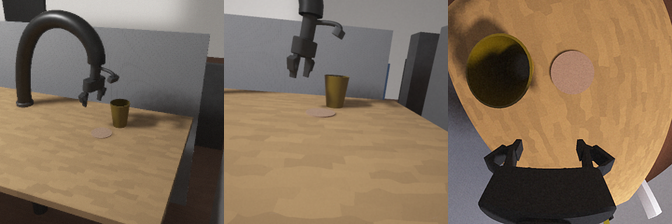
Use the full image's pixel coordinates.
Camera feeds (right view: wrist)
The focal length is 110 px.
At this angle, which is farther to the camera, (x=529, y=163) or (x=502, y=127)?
(x=529, y=163)

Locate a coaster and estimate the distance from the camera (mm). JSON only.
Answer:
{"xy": [572, 72], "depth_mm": 212}

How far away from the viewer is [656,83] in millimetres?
240

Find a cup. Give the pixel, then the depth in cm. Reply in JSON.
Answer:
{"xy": [499, 70], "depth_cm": 17.1}

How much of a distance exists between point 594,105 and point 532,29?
0.711 feet

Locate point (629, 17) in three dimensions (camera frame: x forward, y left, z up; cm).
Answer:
(16.0, -17.8, 23.1)

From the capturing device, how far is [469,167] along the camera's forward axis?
12.88 inches

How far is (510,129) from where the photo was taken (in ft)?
0.856

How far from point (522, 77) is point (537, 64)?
0.041m

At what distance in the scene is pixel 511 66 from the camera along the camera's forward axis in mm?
194

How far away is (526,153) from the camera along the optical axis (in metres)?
0.303

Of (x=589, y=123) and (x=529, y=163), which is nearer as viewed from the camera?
(x=589, y=123)

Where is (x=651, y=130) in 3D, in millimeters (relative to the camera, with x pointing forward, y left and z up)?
(323, -362, -73)

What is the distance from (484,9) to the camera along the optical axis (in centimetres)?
12.5

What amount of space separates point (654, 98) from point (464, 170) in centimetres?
76.8

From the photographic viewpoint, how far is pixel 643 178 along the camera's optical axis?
557mm

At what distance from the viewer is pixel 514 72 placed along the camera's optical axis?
201 millimetres

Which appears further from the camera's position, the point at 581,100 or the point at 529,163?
the point at 529,163

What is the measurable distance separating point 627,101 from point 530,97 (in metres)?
0.248
